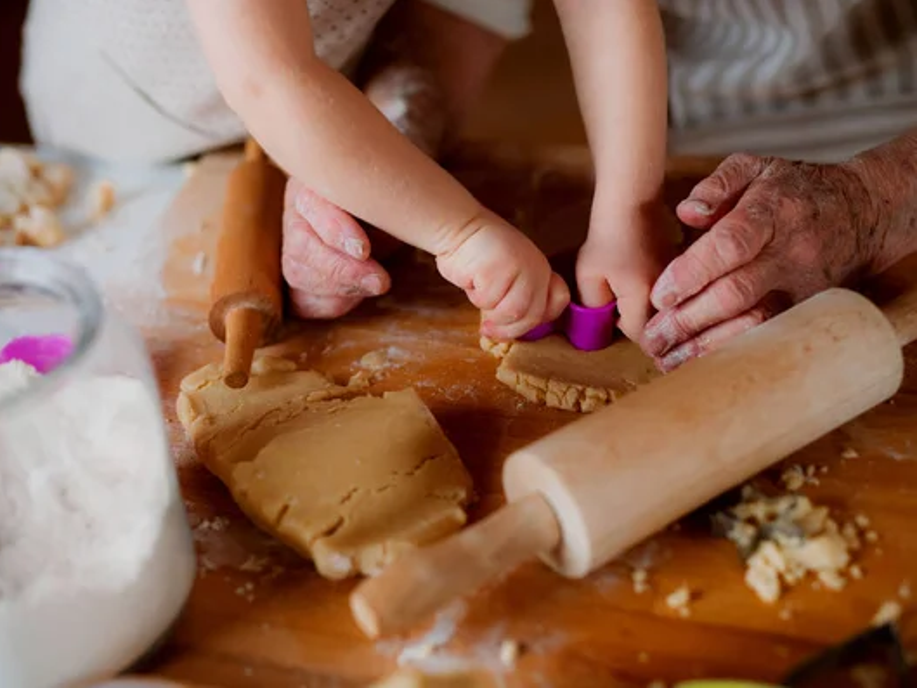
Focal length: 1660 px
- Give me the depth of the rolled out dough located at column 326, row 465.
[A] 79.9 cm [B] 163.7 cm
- [A]
